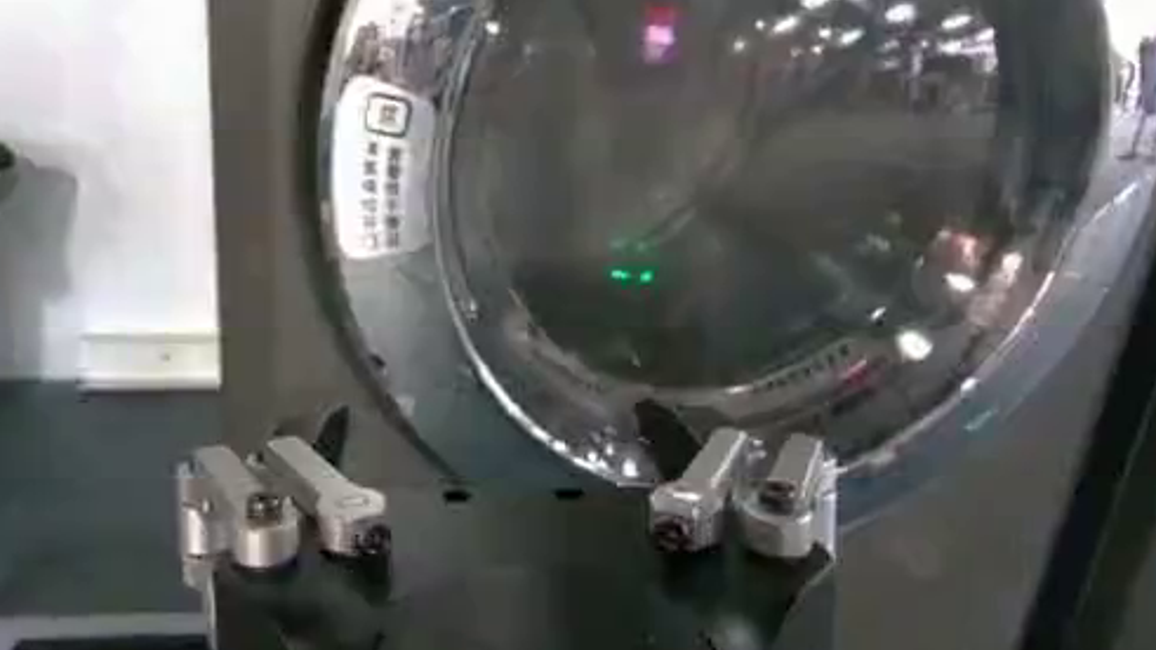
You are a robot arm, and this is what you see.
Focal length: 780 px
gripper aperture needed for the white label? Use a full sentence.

To grasp the white label, the gripper must open about 50 millimetres.

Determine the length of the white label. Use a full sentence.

The real-world length of the white label comes to approximately 94 millimetres.

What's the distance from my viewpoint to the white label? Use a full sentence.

From where the picture was taken, the white label is about 415 millimetres away.

